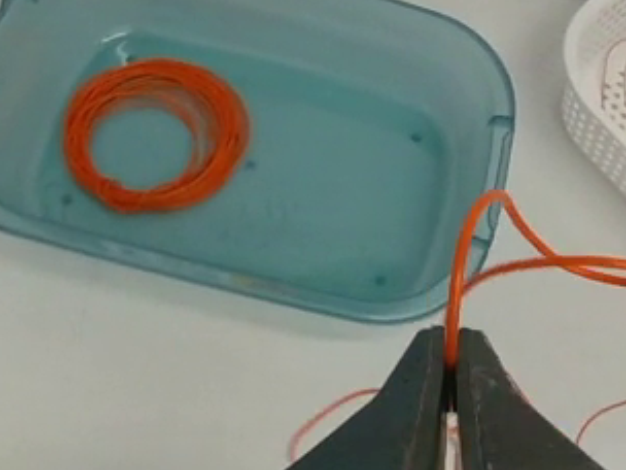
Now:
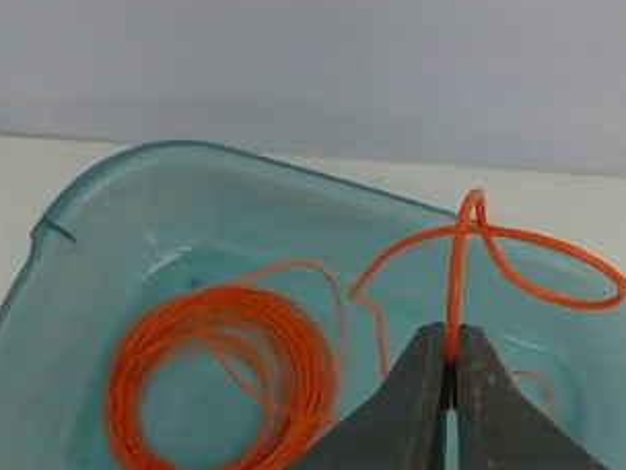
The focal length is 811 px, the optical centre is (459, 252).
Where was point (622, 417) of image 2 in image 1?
[472, 135]
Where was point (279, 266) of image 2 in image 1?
[200, 46]
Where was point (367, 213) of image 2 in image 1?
out of view
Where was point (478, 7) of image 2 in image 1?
out of view
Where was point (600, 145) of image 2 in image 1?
out of view
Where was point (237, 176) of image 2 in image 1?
out of view
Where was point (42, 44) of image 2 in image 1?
out of view
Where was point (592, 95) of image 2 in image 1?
out of view
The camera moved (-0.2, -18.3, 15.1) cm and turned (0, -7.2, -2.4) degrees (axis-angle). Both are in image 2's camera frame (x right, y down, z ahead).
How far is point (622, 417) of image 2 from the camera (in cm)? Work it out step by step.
Match in image 1: (472, 135)
Lens distortion: small
With the camera's turn undone = (472, 135) rotated by (0, 7.2, 2.4) degrees = (580, 137)
Shift in y = 137 - 417 = -280 px
Pixels from centre = 137 - 252 = -115 px
Depth = (focal length * move down - pixels from centre * move ahead) / shift = (811 * (-18.3) - (-115) * 15.1) / (-280) = (-14841.3 - (-1736.5)) / (-280) = -13104.8 / (-280) = 46.8 cm
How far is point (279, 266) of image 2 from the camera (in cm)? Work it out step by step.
Match in image 1: (200, 46)
Lens distortion: small
With the camera's turn undone = (200, 46) rotated by (0, 7.2, 2.4) degrees = (317, 44)
Shift in y = 44 - 266 = -222 px
Pixels from centre = 44 - 252 = -208 px
Depth = (focal length * move down - pixels from centre * move ahead) / shift = (811 * (-18.3) - (-208) * 15.1) / (-222) = (-14841.3 - (-3140.8)) / (-222) = -11700.5 / (-222) = 52.7 cm
